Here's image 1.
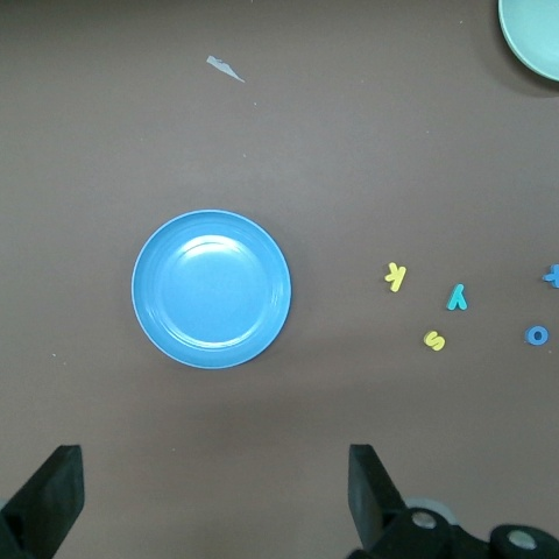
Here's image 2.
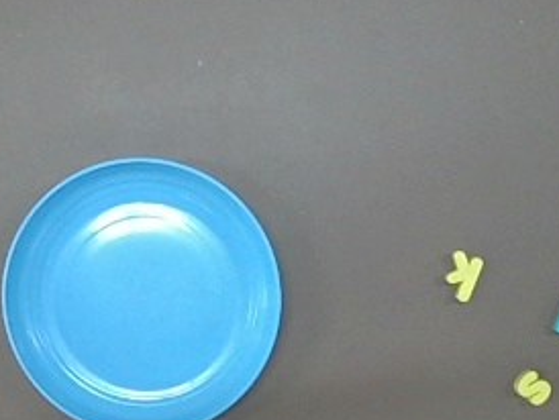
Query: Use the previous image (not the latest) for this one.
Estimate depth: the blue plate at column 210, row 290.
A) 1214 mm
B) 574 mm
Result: B
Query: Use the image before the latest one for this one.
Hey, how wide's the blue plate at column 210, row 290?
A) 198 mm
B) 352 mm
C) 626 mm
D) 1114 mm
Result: A
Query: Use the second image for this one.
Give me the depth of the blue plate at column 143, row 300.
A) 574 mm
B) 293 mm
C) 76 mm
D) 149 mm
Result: A
